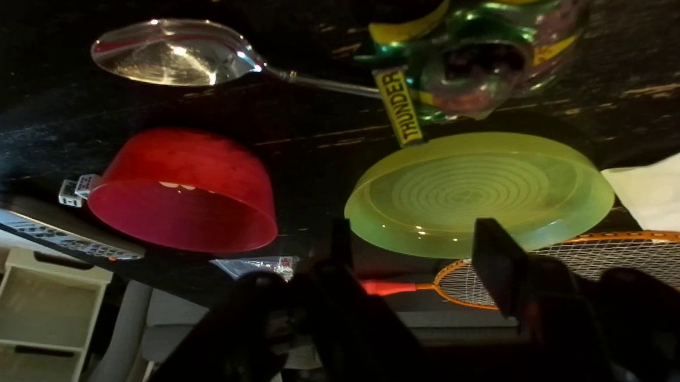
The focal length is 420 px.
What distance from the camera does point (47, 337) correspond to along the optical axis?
2.67 meters

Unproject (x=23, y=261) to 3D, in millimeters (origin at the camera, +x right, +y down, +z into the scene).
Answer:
(-2012, 452, 2689)

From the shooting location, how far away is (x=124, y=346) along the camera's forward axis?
224.5 centimetres

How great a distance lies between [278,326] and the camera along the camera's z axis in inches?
4.49

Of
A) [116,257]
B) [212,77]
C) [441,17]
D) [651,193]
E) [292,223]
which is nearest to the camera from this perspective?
[441,17]

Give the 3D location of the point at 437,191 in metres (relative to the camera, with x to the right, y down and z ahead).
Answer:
(0.071, 0.001, 0.311)

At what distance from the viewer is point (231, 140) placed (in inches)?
10.74

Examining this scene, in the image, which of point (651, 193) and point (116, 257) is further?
point (116, 257)

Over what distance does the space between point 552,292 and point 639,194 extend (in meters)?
0.26

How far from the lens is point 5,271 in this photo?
8.703ft

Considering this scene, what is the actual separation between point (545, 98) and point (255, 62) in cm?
15.5

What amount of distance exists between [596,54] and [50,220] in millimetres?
420

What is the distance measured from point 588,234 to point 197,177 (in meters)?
0.32

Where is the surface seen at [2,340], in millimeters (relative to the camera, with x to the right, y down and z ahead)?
(-2019, 897, 2526)

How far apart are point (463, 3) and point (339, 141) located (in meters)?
0.12

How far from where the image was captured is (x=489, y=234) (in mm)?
151

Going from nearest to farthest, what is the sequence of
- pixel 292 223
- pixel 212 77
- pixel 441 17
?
pixel 441 17 → pixel 212 77 → pixel 292 223

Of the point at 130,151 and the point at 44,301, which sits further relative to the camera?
the point at 44,301

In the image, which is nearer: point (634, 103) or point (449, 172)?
point (634, 103)

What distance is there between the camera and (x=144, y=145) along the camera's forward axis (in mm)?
251

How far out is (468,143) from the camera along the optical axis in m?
0.24

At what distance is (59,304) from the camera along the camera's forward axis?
2.78 metres

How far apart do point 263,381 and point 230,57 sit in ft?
0.46
